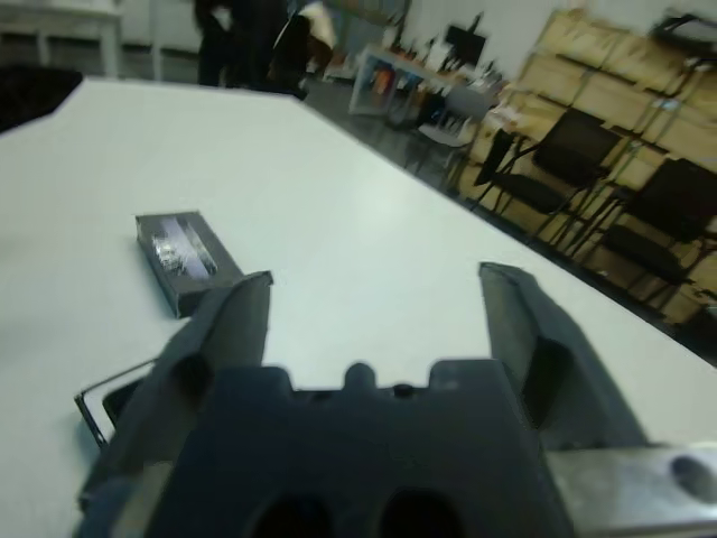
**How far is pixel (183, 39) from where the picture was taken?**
3.25m

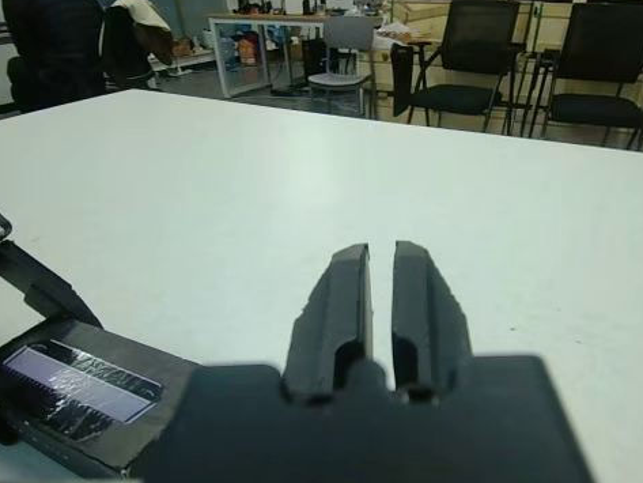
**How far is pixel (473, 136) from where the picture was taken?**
0.54m

